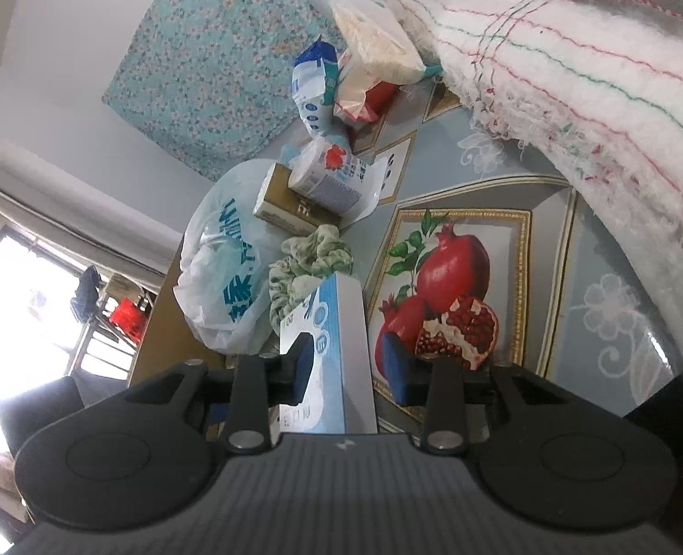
Roughly how far is the point at [242, 441] from the towel at [566, 90] in the actual scene? No need to be exact. Reply in plain English.
About 145 millimetres, straight-line.
How far from the camera would you say the point at [468, 65] is? No need to be exact. Reply in plain English.
Around 154 millimetres.
Distance of the point at [242, 441] from the lens? No need to be exact. Reply in plain English.
Maybe 57 millimetres.
Figure out whether the point at [100, 370] or the point at [233, 378] is nearer the camera. Reply in plain English.
The point at [233, 378] sits closer.
Guess how far the point at [112, 280] is from the lens. No need to be exact. Reply in plain English.
Roughly 2478 millimetres from the viewpoint.
How far off is the point at [356, 242] from the point at [112, 280]? No need to be exact. Reply in plain English.
Roughly 2994 millimetres.
